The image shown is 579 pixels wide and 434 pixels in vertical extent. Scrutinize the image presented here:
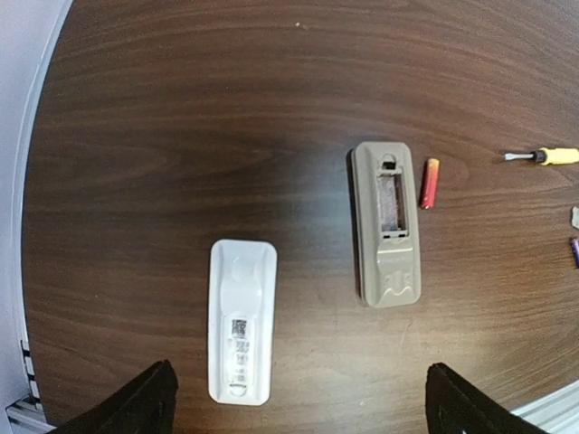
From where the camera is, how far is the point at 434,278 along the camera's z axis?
24.8cm

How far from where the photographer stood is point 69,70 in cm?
23.0

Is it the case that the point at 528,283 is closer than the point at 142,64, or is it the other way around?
the point at 142,64

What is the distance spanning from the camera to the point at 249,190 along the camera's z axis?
23.9 cm

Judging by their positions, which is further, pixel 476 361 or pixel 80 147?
pixel 476 361

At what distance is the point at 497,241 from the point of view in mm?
257

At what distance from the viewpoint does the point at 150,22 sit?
0.789ft

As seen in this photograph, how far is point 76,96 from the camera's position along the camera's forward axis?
0.23 meters

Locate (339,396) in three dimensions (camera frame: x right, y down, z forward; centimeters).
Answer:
(3.7, 14.8, 23.5)

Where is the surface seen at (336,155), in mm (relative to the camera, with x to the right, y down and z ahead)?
(33, -59, 247)

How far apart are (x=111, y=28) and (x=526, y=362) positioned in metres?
0.59

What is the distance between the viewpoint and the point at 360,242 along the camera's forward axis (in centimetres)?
23.4

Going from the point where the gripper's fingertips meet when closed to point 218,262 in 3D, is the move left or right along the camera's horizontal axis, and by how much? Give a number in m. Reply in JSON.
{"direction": "left", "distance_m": 0.059}

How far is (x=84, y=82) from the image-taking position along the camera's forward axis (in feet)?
0.76

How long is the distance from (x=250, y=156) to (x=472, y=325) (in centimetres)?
25.7

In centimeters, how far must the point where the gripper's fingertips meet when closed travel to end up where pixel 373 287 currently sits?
14.4

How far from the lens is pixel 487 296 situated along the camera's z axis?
0.25 m

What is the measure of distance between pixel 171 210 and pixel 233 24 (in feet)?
0.61

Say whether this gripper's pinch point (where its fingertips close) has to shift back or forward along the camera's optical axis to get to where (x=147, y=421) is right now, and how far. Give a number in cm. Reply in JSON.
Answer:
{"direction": "back", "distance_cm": 1.8}

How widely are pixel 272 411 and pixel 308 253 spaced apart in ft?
0.47

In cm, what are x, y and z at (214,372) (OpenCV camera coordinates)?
(-6.3, 11.2, 20.9)

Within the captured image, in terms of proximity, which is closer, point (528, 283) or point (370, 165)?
point (370, 165)

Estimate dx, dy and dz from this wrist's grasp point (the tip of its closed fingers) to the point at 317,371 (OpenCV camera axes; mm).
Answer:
(16, 68, 142)

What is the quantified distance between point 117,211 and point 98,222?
22 mm

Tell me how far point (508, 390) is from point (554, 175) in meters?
0.25
